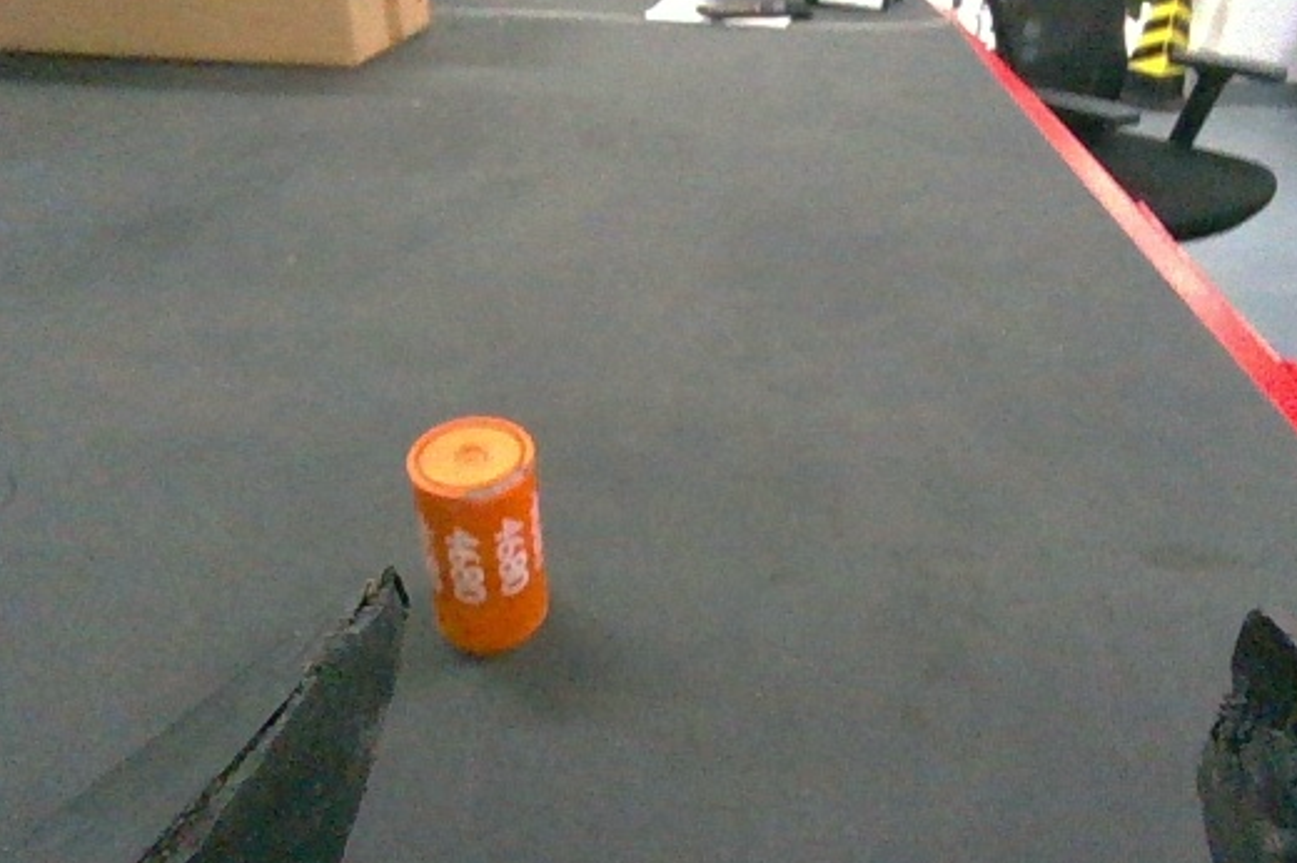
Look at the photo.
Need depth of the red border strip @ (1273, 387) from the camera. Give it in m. About 0.58 m
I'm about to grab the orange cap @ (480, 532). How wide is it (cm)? About 4 cm
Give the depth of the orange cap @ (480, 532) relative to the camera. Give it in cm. About 35 cm
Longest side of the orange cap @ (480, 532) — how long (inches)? About 4 in
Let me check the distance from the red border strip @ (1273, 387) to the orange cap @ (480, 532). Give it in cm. About 48 cm
